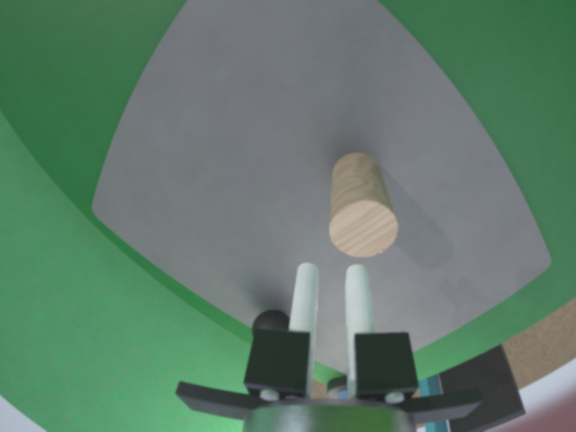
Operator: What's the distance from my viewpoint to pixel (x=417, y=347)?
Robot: 38.2 cm
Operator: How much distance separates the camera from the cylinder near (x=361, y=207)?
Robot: 16.6 cm
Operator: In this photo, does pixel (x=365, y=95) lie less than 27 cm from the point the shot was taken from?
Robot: Yes
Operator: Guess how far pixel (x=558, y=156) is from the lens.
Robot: 19.2 cm
